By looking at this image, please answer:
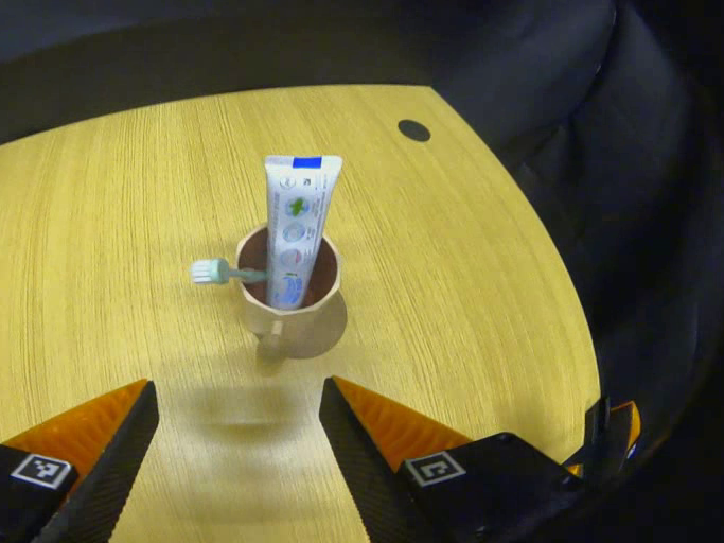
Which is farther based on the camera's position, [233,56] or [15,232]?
[233,56]

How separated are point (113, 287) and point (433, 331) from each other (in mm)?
307

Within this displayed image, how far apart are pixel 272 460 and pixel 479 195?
1.352 feet

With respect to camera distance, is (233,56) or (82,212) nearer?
(82,212)

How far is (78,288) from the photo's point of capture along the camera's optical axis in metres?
0.230

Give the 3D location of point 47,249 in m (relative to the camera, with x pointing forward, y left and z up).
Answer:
(0.228, 0.306, 0.021)

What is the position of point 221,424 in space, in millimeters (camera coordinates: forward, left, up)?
(237, 104, -147)

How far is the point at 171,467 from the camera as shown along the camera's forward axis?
208mm

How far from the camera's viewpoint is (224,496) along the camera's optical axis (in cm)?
21.2

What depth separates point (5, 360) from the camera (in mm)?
174

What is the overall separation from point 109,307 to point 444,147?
0.473 metres

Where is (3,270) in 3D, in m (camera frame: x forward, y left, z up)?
(0.200, 0.356, -0.007)

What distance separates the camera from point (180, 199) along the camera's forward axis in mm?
301

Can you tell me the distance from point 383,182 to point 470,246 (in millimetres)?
131

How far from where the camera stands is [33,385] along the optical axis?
0.180 m

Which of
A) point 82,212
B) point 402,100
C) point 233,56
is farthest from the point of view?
point 402,100

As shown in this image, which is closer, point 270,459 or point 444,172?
point 270,459

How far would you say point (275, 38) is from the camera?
33.4cm

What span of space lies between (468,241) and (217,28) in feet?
1.372

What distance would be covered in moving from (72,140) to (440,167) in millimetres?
497

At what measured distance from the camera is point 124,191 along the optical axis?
0.285 meters

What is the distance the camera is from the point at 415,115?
1.557ft

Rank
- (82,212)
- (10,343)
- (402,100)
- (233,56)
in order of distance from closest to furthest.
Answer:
(10,343) < (82,212) < (233,56) < (402,100)
